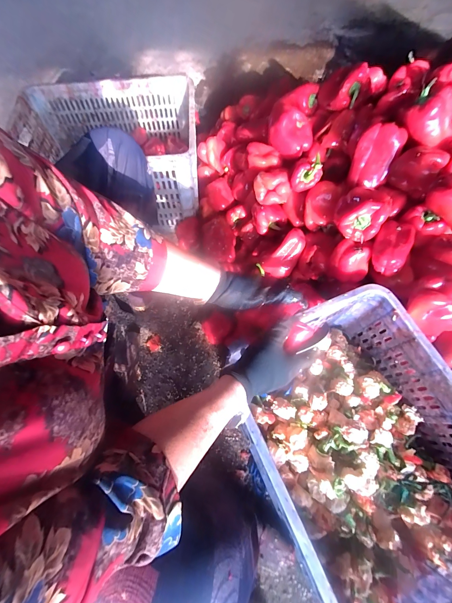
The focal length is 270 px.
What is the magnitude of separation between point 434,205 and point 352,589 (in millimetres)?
721

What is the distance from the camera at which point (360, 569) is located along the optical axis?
1.558 ft

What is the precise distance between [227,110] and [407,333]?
91.9 centimetres

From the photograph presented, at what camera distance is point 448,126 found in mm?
536

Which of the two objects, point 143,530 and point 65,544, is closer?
point 65,544

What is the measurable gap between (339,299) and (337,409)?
0.23 meters

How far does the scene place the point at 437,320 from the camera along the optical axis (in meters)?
0.53

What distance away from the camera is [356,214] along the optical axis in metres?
0.53

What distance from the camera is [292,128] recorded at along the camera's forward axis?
662mm

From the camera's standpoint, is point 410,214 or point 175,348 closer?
point 410,214

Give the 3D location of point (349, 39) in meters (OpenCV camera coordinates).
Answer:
(0.560, -1.208, 1.308)

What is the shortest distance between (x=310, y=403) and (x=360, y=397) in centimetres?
11.0

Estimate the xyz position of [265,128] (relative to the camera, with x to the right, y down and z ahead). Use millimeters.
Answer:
(109, -504, 804)

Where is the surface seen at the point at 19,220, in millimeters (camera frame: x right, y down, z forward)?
(-155, -60, 189)

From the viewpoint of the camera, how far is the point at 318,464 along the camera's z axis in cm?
50.8

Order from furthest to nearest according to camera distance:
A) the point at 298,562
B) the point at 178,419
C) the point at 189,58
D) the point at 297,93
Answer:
the point at 189,58 → the point at 297,93 → the point at 298,562 → the point at 178,419

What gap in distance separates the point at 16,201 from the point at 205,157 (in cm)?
79.3

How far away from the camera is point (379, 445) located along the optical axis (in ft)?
1.69

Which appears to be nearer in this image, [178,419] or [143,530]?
[143,530]

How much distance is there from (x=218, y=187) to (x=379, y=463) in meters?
0.77

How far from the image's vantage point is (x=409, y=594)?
1.583 feet

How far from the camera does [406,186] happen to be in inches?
22.28

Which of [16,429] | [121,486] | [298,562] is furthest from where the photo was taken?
[298,562]
